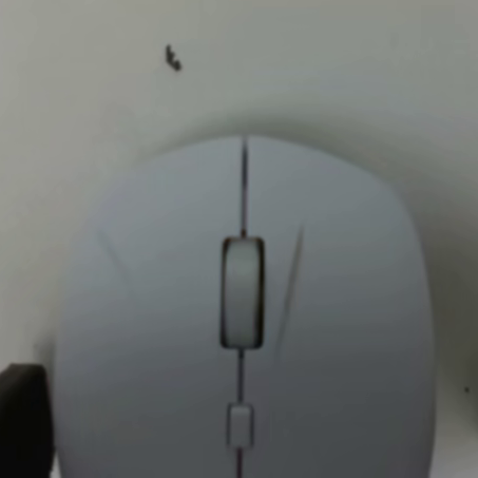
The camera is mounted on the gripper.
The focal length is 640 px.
Input: Where is the mouse at (244, 321) vertically relative to where my hand is pointing, in the wrist camera image?
Output: Measured in the wrist cam image, the mouse at (244, 321)'s vertical distance from the end effector's aim line is 22 mm up.
Input: sideways move needed to align with the mouse at (244, 321)?
Output: For the fingers to line up with the mouse at (244, 321), the hand should shift 4 mm to the left.
